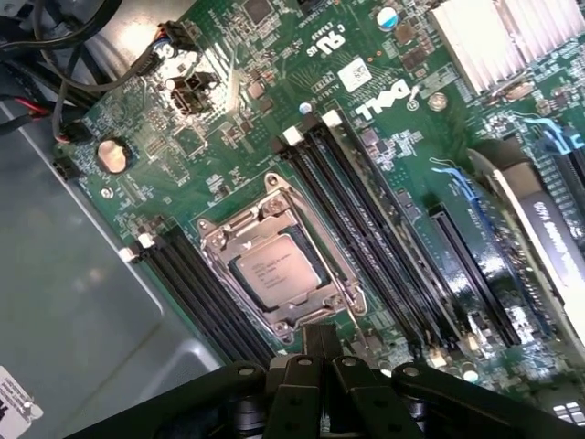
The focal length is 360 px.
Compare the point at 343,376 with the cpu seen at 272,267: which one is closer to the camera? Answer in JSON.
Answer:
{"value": "point at 343,376"}
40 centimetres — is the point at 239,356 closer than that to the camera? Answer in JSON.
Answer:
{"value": true}
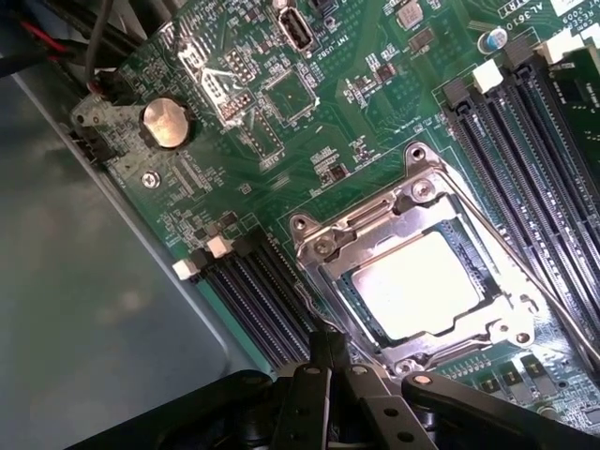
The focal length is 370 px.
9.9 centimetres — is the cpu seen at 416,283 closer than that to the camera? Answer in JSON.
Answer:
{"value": false}
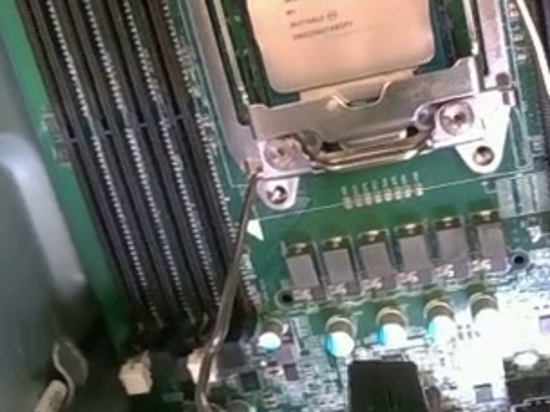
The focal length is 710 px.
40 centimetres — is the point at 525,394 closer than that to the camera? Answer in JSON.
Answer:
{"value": true}
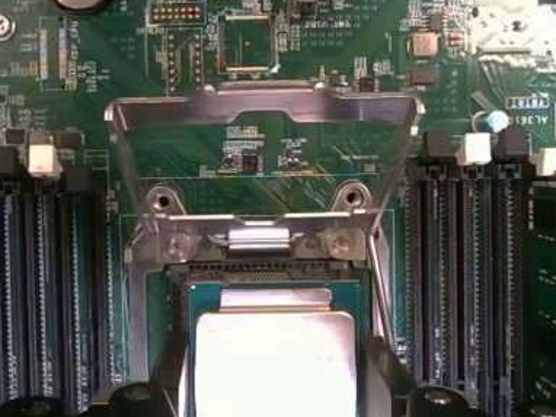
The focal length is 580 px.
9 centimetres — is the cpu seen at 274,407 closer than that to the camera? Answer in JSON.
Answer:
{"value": false}
